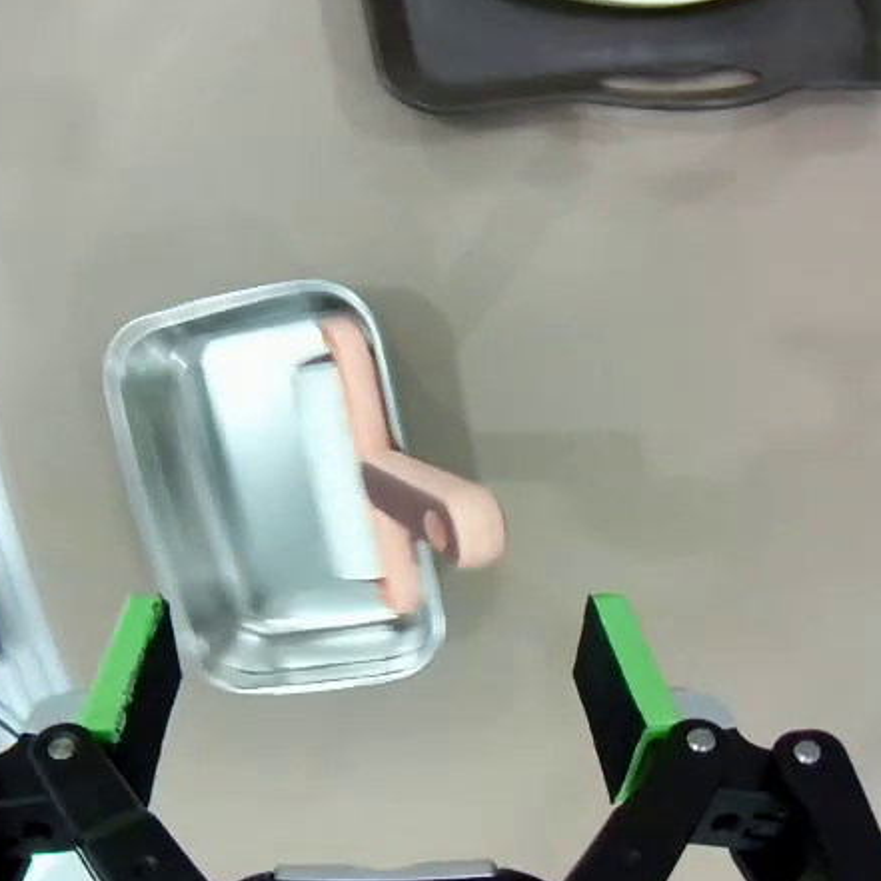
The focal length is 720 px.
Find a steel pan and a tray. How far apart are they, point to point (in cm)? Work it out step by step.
Steel pan: at (268, 486), depth ≈ 37.6 cm
Tray: at (626, 64), depth ≈ 31.0 cm
Offset in the image plane ≈ 27.6 cm
Depth offset = 37.6 - 31.0 = 6.6 cm
Distance = √(offset in the image plane² + depth offset²) = √(27.6² + 6.6²) = 28.4 cm
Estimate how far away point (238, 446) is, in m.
0.374
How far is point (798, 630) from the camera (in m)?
0.360
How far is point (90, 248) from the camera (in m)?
0.363
